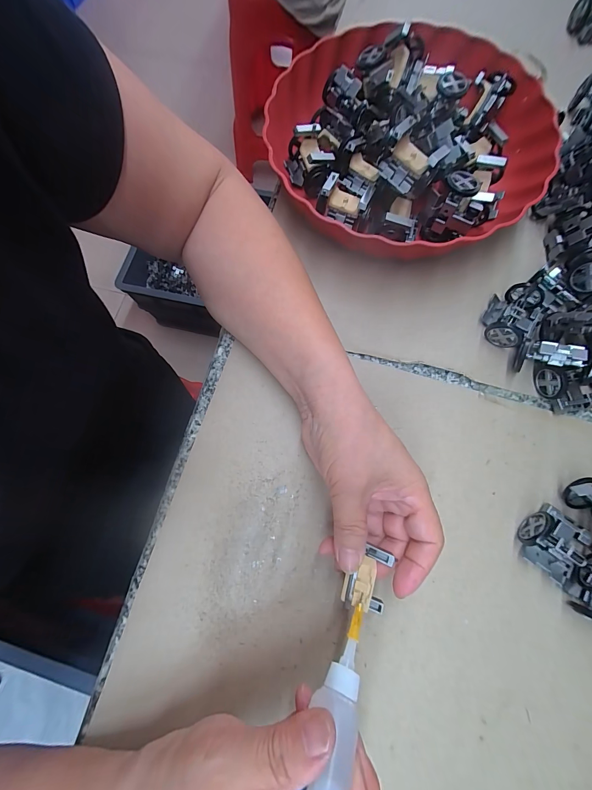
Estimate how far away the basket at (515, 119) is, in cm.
28.4
